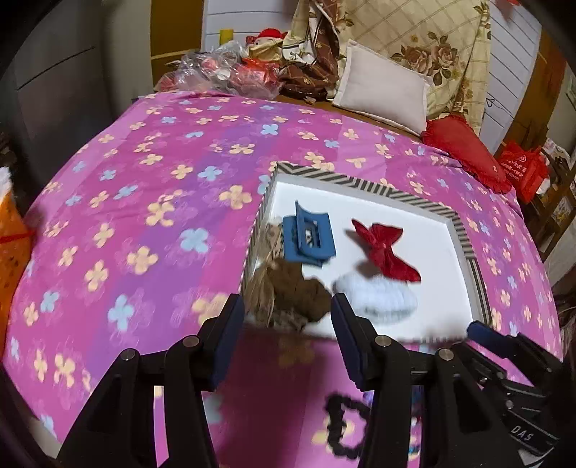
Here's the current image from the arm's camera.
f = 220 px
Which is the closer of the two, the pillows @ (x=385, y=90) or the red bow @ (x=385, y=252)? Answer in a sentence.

Of the pillows @ (x=385, y=90) and the red bow @ (x=385, y=252), nearest the camera position is the red bow.

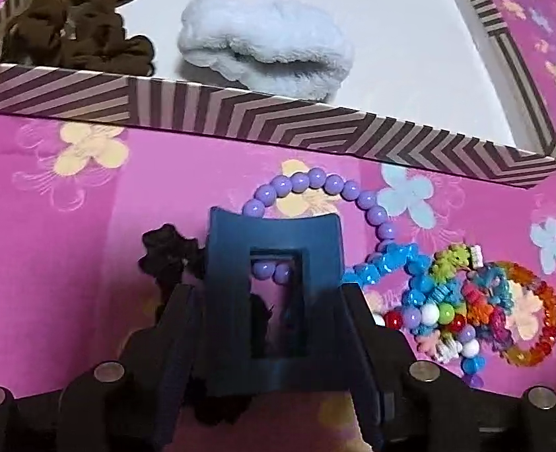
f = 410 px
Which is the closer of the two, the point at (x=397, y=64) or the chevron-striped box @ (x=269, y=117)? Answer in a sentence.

Of the point at (x=397, y=64) and the chevron-striped box @ (x=269, y=117), nearest the camera position is the chevron-striped box @ (x=269, y=117).

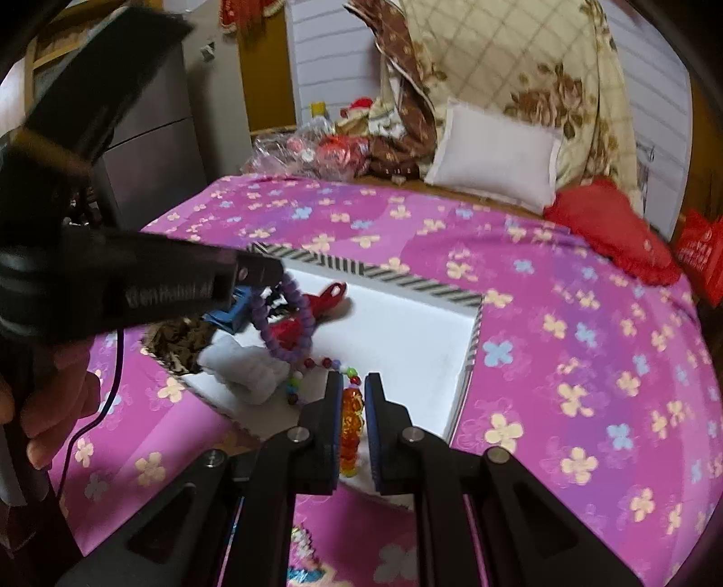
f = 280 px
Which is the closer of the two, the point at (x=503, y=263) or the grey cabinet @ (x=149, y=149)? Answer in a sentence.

Of the point at (x=503, y=263) and the grey cabinet @ (x=149, y=149), nearest the camera position is the point at (x=503, y=263).

